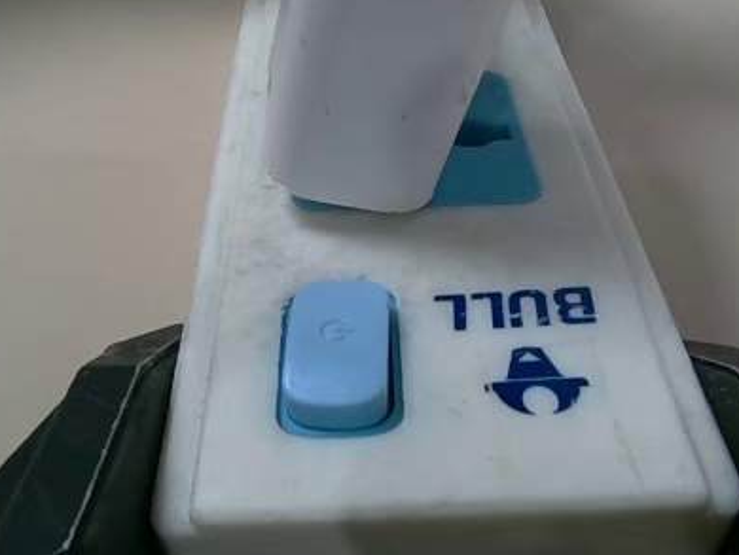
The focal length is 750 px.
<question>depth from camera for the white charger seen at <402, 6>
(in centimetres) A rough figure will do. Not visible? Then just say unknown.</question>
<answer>About 7 centimetres</answer>
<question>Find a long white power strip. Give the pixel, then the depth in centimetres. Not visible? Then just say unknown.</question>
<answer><448, 396>, 7 centimetres</answer>
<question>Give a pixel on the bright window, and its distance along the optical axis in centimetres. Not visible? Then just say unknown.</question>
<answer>unknown</answer>
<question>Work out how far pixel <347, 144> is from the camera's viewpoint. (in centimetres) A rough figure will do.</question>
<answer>About 8 centimetres</answer>
